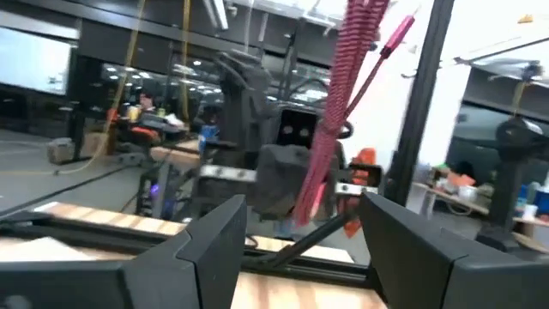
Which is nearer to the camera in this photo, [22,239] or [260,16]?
[22,239]

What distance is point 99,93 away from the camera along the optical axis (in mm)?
3967

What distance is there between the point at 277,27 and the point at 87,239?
179.29 inches

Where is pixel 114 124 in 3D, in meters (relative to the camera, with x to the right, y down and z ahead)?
(-2.346, -0.477, 3.977)

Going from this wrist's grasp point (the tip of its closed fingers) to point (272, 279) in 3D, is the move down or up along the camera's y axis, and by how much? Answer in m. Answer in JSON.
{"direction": "down", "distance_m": 0.224}

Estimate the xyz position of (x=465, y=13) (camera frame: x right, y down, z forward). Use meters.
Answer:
(2.116, -1.617, 3.090)

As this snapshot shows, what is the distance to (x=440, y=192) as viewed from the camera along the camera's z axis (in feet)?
10.940

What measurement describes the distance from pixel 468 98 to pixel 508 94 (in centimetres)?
68.3

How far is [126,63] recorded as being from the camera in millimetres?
4252

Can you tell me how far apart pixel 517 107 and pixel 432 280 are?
20.512ft

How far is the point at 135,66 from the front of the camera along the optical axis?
4.276 m

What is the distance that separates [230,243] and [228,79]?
1.515 feet

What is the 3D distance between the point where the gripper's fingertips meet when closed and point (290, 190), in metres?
0.126

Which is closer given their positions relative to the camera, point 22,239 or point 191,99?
point 22,239

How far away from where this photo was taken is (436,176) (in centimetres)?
354.6

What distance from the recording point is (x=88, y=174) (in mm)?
3638

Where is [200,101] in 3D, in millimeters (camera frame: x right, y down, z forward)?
(-1244, -895, 4484)

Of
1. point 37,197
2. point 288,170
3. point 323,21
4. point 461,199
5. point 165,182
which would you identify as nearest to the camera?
point 288,170

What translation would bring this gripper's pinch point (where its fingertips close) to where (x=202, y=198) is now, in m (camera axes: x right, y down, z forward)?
(-0.079, 0.020, 0.149)

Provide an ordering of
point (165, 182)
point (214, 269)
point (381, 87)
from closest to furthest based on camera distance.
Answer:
1. point (214, 269)
2. point (165, 182)
3. point (381, 87)

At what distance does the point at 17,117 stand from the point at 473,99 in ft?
24.472

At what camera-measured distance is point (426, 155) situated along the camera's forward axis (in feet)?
12.868

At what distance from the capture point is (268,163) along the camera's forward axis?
24.7cm

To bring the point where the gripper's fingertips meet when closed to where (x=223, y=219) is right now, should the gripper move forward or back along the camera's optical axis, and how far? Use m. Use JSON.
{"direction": "back", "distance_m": 0.029}

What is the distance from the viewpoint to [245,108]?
443mm

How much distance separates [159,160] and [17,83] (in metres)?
3.945
